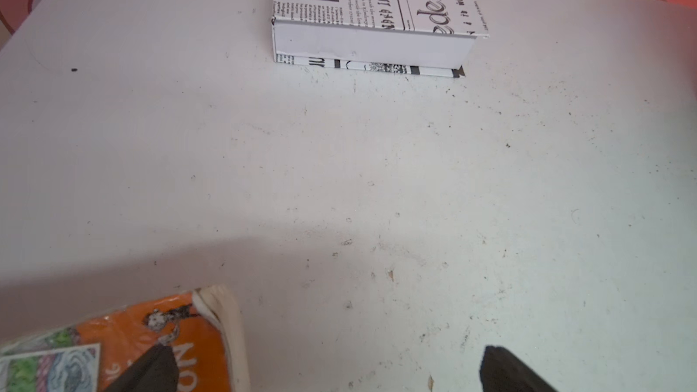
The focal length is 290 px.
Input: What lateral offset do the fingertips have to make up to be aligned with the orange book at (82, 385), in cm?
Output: About 8.6 cm to the left.
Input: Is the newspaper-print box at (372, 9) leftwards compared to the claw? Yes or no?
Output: no
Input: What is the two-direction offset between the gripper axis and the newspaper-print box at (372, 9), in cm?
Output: The gripper should go 2.2 cm to the right and 10.9 cm up.
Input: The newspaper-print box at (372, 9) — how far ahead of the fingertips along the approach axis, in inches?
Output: About 8.4 in along the axis.
